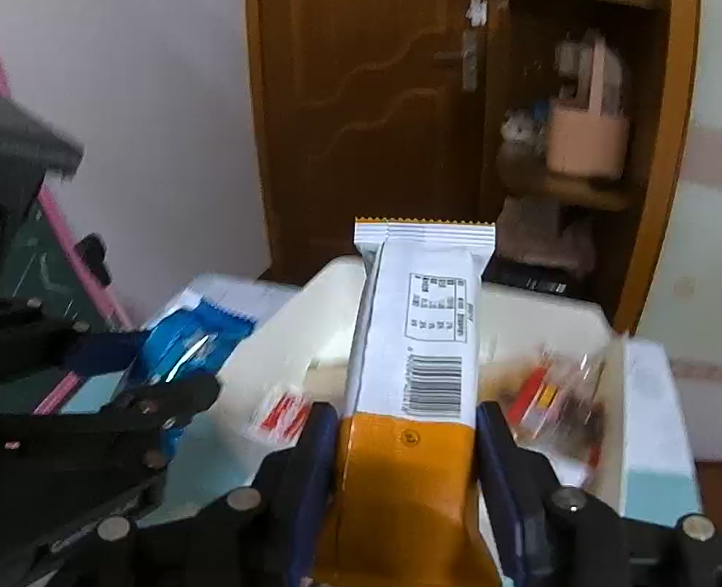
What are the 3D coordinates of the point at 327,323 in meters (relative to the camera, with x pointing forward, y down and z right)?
(0.493, 0.033, -0.037)

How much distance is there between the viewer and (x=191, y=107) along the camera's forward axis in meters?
1.265

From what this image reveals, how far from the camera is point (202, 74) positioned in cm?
126.4

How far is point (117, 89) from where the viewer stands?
96.7 centimetres

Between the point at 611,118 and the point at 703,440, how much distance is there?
90.5 cm

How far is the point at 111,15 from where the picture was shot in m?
0.857

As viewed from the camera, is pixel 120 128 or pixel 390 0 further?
pixel 390 0

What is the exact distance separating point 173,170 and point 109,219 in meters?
0.287

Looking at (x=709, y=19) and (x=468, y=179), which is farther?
(x=468, y=179)

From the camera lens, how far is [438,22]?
120.2 centimetres

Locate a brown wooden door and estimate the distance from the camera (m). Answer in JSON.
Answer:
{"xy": [360, 36], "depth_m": 1.315}

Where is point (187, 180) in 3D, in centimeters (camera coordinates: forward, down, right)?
(133.1, -36.1, -56.4)

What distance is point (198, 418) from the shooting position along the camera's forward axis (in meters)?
0.420

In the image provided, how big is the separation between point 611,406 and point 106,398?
1.698 ft

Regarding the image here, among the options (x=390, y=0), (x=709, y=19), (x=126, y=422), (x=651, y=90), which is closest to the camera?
(x=126, y=422)

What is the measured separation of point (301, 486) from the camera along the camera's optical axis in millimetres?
80

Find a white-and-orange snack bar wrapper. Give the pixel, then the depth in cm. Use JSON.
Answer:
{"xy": [414, 379], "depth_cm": 11.3}

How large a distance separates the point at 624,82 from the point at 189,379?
3.148 ft

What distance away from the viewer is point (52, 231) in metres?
0.664
